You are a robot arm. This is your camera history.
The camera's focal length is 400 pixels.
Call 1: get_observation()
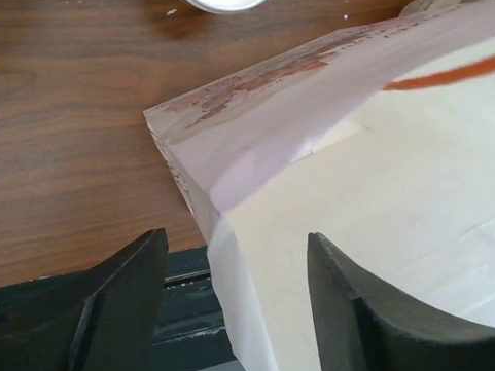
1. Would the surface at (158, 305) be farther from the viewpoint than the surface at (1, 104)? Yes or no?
No
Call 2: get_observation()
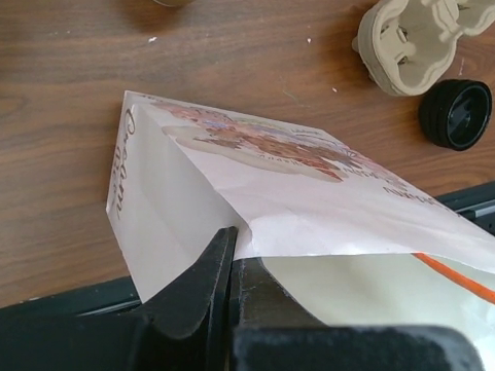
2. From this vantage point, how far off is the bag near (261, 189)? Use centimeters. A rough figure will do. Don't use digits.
Sixteen centimetres
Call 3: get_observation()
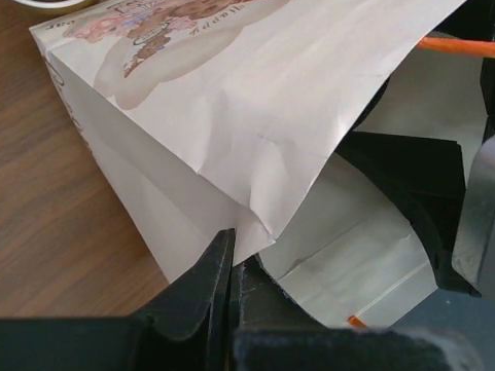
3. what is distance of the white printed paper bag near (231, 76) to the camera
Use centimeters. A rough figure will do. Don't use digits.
Fourteen centimetres
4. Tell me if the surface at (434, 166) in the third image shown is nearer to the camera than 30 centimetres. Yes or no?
Yes
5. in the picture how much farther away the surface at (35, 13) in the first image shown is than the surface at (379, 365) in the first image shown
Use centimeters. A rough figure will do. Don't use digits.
Twenty-five centimetres
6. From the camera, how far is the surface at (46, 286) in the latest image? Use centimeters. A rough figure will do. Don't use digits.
Thirty-four centimetres
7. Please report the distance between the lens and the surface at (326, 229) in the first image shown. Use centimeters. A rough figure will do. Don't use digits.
Twenty-eight centimetres
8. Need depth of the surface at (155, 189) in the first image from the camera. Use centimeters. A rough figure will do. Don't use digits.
Thirty-nine centimetres
